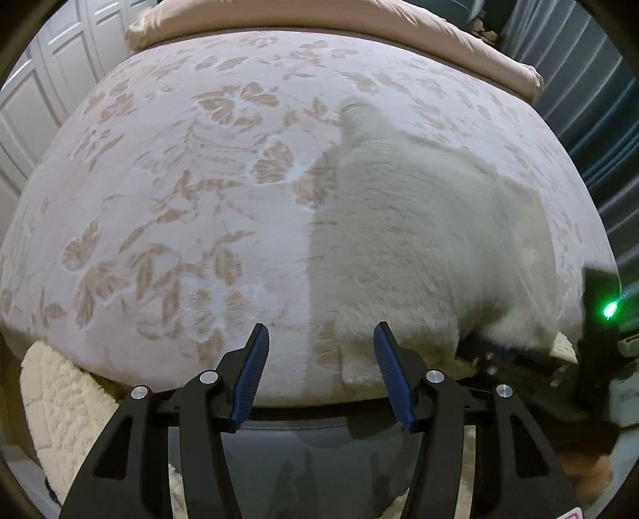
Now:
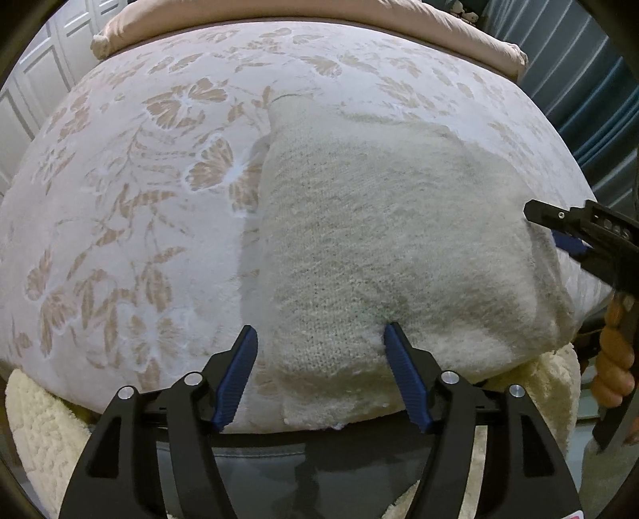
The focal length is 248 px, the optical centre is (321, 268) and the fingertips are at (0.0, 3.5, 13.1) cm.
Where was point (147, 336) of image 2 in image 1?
[212, 307]
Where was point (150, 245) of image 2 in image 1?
[218, 226]
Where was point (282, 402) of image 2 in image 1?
[343, 368]
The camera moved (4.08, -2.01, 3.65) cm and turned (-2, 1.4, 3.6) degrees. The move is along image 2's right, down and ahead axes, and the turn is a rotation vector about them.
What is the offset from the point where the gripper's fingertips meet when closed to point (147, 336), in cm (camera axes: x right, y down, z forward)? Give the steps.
Match in image 1: (212, 307)
Lens distortion: too large to triangulate
Estimated depth ≈ 14.7 cm
Right of the camera ≈ -13.1 cm
Down from the camera ≈ 5.1 cm
From the fingertips = (right, down, depth) − fingertips = (-13.1, 5.1, 14.7) − (0.0, 3.5, 13.1) = (-13.1, 1.6, 1.6) cm
Between the fingers? no
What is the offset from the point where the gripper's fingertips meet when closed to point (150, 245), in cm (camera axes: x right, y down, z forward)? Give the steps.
Match in image 1: (218, 226)
Lens distortion: too large to triangulate
Estimated depth ≈ 16.9 cm
Right of the camera ≈ -14.1 cm
Down from the camera ≈ -1.9 cm
From the fingertips = (right, down, depth) − fingertips = (-14.1, -1.9, 16.9) − (0.0, 3.5, 13.1) = (-14.1, -5.4, 3.8) cm
Between the fingers? no
